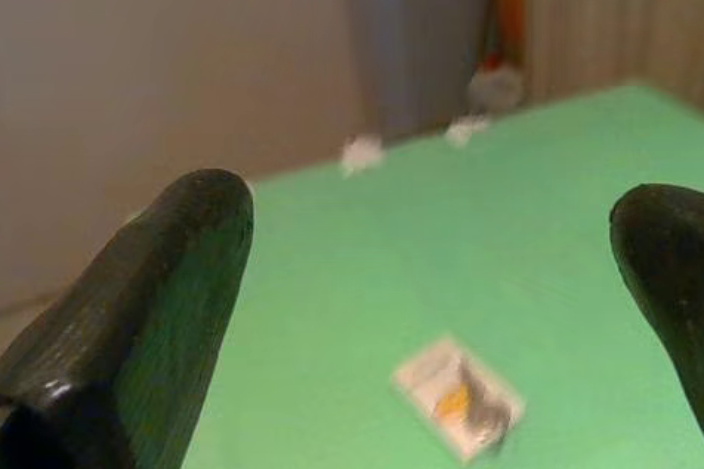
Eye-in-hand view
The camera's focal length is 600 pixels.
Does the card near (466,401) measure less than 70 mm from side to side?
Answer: Yes.
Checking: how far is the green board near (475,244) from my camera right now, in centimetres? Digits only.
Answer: 50.4
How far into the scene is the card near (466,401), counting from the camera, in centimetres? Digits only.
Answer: 37.3
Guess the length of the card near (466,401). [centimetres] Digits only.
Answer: 8.0
